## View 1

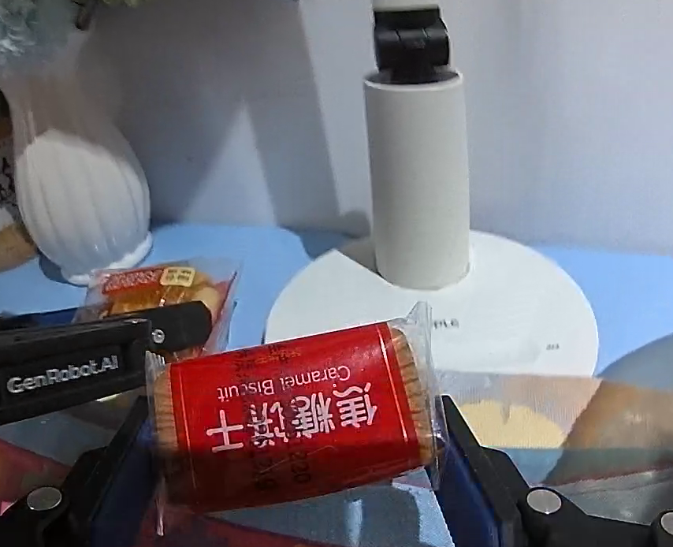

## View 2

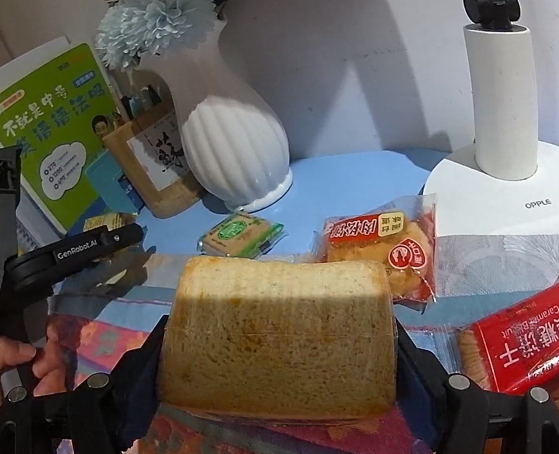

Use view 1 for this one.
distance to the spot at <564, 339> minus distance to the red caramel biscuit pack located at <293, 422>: 101 mm
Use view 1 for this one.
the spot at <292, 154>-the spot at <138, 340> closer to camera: the spot at <138, 340>
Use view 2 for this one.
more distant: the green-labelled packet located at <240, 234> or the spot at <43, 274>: the green-labelled packet located at <240, 234>
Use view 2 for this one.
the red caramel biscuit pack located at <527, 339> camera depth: 85 mm
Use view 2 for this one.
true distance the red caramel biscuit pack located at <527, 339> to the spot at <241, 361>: 110 mm
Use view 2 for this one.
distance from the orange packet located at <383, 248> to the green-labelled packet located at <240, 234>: 117 mm
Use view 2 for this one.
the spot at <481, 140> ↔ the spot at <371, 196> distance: 100 mm
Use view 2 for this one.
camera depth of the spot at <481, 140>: 172 mm
